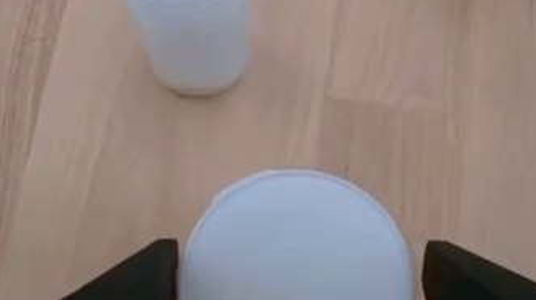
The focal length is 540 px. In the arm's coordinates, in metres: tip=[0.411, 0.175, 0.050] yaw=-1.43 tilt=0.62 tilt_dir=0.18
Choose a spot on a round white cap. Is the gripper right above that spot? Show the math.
Round white cap: at (296, 274)
Spot straight below the gripper: (307, 277)
Offset right in the image ≈ -0.002 m
Offset up in the image ≈ -0.001 m
Image right, in the arm's axes = (cos(yaw), sin(yaw)) = (cos(-1.43), sin(-1.43)) = (0.140, -0.990)
Image up, in the arm's axes = (-sin(yaw), cos(yaw)) = (0.990, 0.140)
Move = offset right * image right + offset up * image up = -0.002 * (0.140, -0.990) + (-0.001) * (0.990, 0.140) = (-0.001, 0.002) m
Target = tip + move = (0.411, 0.175) + (-0.001, 0.002) = (0.410, 0.177) m
Distance to move = sqrt((-0.001)^2 + 0.002^2) = 0.002 m
Lined up (within 0.02 m)? 0.002 < 0.02, so yes
